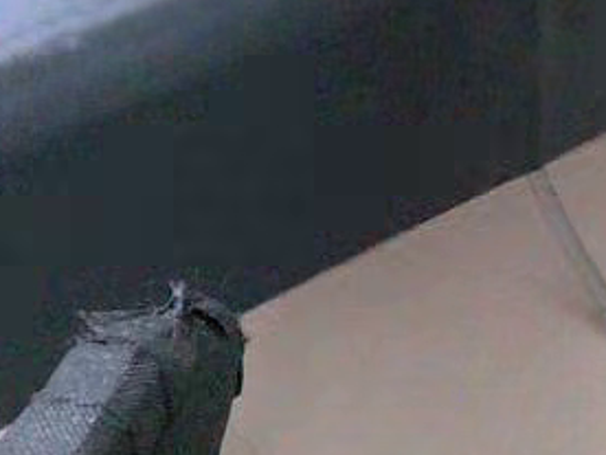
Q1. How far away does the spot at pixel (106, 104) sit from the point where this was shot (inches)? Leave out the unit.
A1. 8.0

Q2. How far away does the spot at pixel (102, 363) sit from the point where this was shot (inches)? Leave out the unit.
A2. 3.2

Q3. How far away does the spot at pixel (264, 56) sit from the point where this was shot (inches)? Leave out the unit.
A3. 8.2

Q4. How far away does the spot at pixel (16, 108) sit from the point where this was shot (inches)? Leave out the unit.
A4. 7.8

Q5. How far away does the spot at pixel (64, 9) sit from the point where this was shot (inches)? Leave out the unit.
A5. 8.0

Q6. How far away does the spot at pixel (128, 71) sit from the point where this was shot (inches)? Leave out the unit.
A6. 7.9

